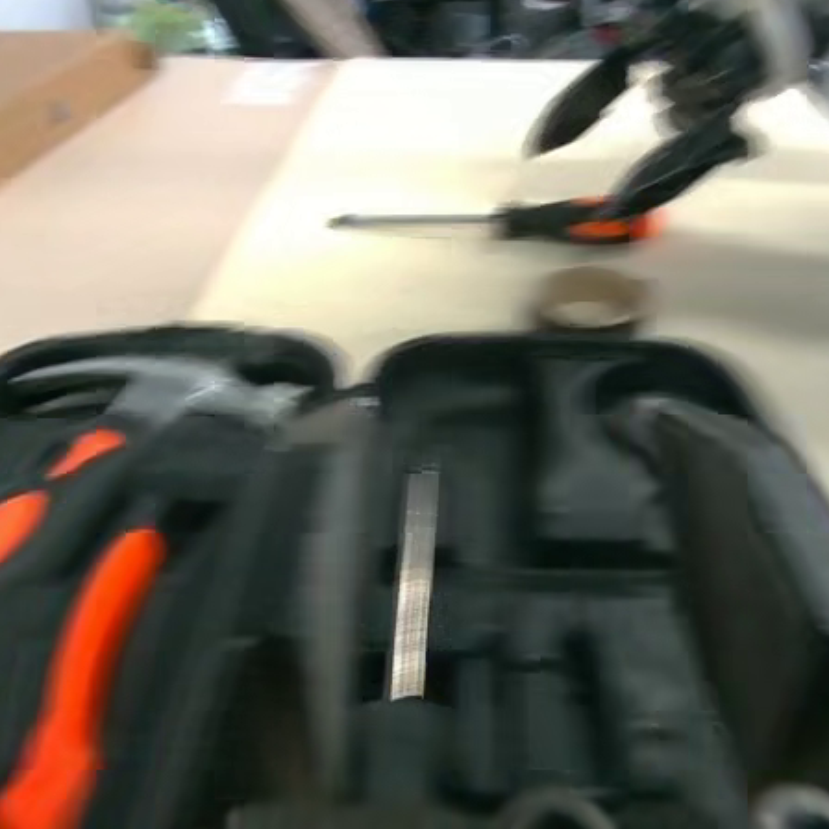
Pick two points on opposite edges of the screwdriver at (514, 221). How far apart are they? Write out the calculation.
Real size ≈ 18.2 cm
Opposite edges: (330, 221), (657, 221)
Size in pixels = 657 - 330 = 327 px
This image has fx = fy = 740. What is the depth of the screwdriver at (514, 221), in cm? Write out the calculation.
Distance = focal length × real size / size in pixels = 740 × 18.2 / 327 = 41.2 cm
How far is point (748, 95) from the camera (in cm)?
34.3
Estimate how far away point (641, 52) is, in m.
0.364
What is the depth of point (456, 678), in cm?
18.4
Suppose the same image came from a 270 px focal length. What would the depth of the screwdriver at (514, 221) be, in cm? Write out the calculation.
Distance = focal length × real size / size in pixels = 270 × 18.2 / 327 = 15.0 cm
